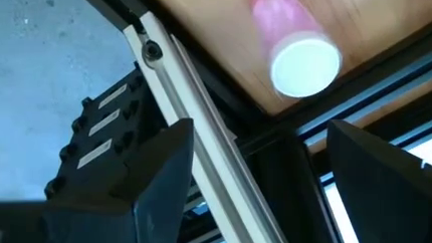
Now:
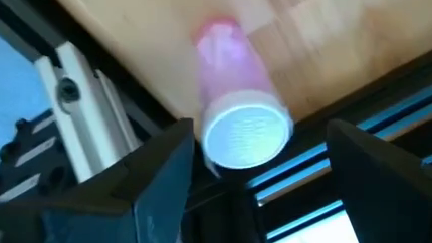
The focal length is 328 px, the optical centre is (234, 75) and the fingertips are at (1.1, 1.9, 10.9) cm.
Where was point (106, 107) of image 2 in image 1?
[182, 65]
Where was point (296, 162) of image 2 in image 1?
[341, 109]
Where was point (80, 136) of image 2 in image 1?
[165, 87]
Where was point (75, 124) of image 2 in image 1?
[159, 77]
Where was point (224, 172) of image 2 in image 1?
[283, 114]
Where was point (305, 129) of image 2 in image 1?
[348, 81]
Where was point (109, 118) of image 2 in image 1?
[185, 74]
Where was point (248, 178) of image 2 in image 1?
[297, 125]
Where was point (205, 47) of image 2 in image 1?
[261, 9]
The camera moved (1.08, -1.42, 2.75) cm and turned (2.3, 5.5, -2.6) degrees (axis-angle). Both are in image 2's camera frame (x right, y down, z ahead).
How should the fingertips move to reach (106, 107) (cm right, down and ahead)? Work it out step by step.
Same point in image 1: (182, 65)
Lens distortion: small
With the camera's turn undone = (182, 65) rotated by (-2.3, -5.5, 2.6) degrees = (149, 75)
Shift in x = 149 - 106 = 43 px
Pixels from centre = 149 - 234 = -85 px
Depth = (focal length * move right - pixels from centre * move ahead) / shift = (328 * 1.08 - (-85) * 2.75) / 43 = (354.24 - (-233.75)) / 43 = 587.99 / 43 = 13.7 cm
Right of the camera = (x - centre x) * depth / focal length = (106 - 234) * 13.7 / 328 = -5.3 cm
Down from the camera = (y - centre y) * depth / focal length = (107 - 75) * 13.7 / 328 = 1.3 cm
From the fingertips = (right, down, depth) - fingertips = (-5.3, 1.3, 13.7) - (1.1, 1.9, 10.9) = (-6.4, -0.6, 2.8) cm
Would the fingertips close on that exact spot? no
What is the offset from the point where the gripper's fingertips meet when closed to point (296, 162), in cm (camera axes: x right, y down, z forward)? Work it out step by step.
Same point in image 1: (341, 109)
Lens distortion: small
With the camera's turn undone = (341, 109) rotated by (-2.3, -5.5, 2.6) degrees = (306, 125)
Shift in y = 125 - 162 = -37 px
Pixels from centre = 125 - 75 = 50 px
Depth = (focal length * move down - pixels from centre * move ahead) / shift = (328 * (-1.42) - 50 * 2.75) / (-37) = (-465.76 - 137.5) / (-37) = -603.26 / (-37) = 16.3 cm
Right of the camera = (x - centre x) * depth / focal length = (296 - 234) * 16.3 / 328 = 3.1 cm
Down from the camera = (y - centre y) * depth / focal length = (162 - 75) * 16.3 / 328 = 4.3 cm
From the fingertips = (right, down, depth) - fingertips = (3.1, 4.3, 16.3) - (1.1, 1.9, 10.9) = (2.0, 2.4, 5.4) cm
Would the fingertips close on that exact spot? no
